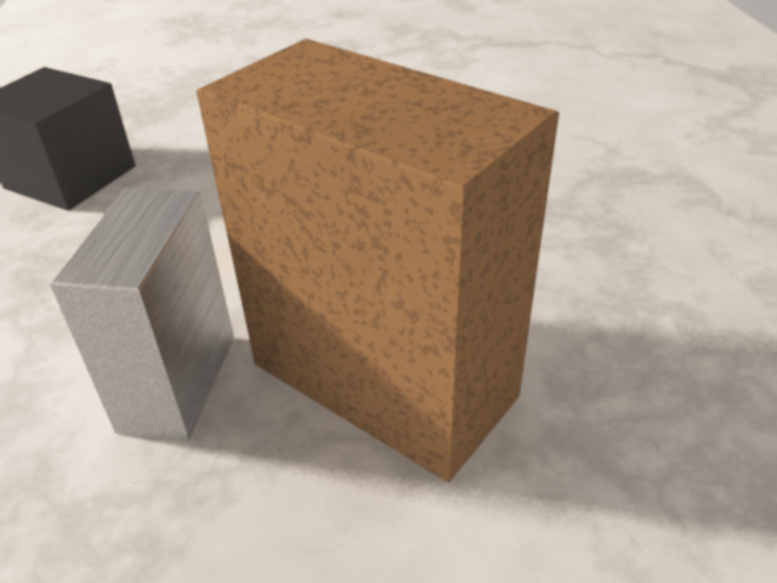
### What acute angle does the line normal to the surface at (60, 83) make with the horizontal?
About 90°.

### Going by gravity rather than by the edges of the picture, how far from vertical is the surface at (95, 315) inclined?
About 0°.

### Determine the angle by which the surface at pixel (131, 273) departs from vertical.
About 90°.

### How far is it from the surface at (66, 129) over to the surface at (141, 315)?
About 21.5 cm.

